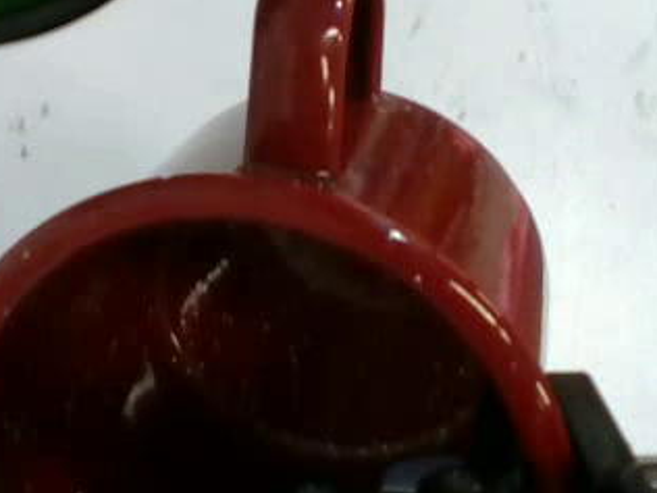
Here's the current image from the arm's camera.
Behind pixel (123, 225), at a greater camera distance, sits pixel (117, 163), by 26.3 cm.
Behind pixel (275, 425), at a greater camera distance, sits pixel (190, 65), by 21.5 cm.
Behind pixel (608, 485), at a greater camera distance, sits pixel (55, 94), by 28.2 cm.
